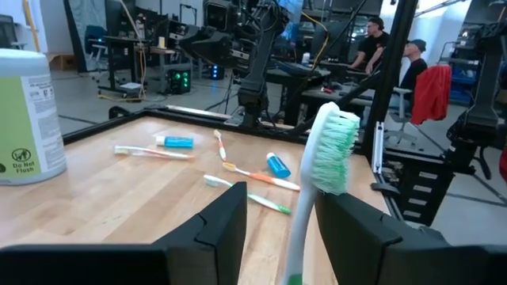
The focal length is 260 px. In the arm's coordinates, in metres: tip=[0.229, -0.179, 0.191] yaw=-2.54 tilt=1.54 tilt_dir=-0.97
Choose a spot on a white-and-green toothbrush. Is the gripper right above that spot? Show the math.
White-and-green toothbrush: pixel (331, 150)
Going straight down, the gripper lands: below the image
Offset right in the image ≈ 0.011 m
Offset up in the image ≈ -0.014 m, after correcting for the viewing angle (in raw pixels, the point is above the landing spot)
Image right, in the arm's axes = (cos(yaw), sin(yaw)) = (cos(-2.54), sin(-2.54)) = (-0.824, -0.566)
Image up, in the arm's axes = (-sin(yaw), cos(yaw)) = (0.566, -0.824)
Move = offset right × image right + offset up × image up = 0.011 × (-0.824, -0.566) + (-0.014) × (0.566, -0.824) = (-0.017, 0.005) m
Target = tip + move = (0.229, -0.179) + (-0.017, 0.005) = (0.212, -0.174) m
Length of the move = √((-0.017)² + 0.005²) = 0.018 m
Lined up (within 0.02 m)? 0.018 < 0.02, so yes
